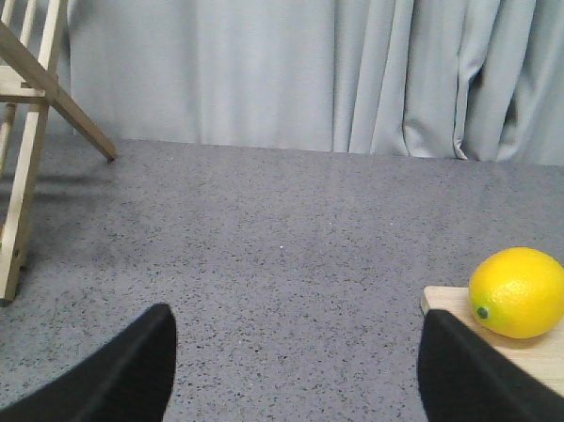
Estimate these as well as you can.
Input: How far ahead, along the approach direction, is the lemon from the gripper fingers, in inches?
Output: I'd say 8 inches.
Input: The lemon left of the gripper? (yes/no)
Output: no
